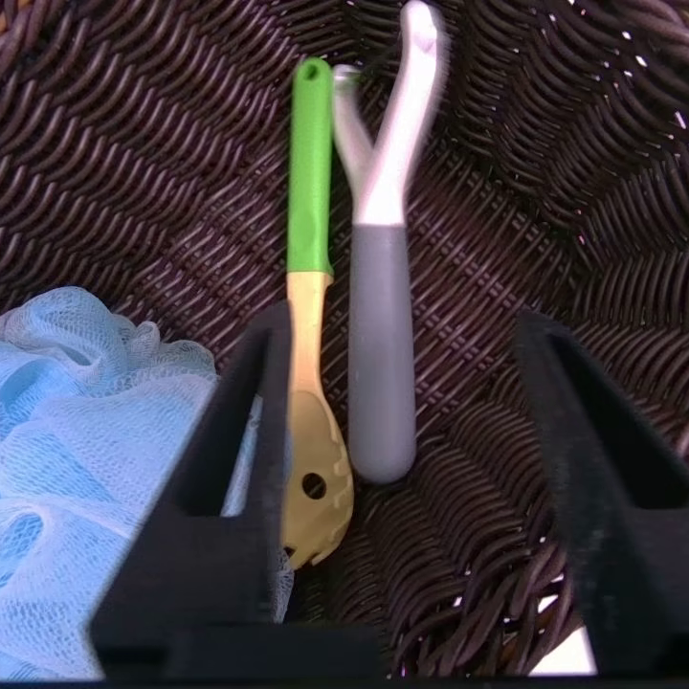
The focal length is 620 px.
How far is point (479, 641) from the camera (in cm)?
13.0
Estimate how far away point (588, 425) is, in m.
0.103
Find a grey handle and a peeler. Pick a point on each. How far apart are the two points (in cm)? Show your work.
Grey handle: pixel (382, 328), depth ~ 18.8 cm
Peeler: pixel (386, 393), depth ~ 18.6 cm
Gap in the image plane ~ 2.0 cm
Depth gap = 18.8 - 18.6 = 0.2 cm
Total distance = sqrt(gap in the image plane**2 + depth gap**2) = sqrt(2.0**2 + 0.2**2) = 2.0 cm
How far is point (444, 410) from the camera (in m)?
0.222
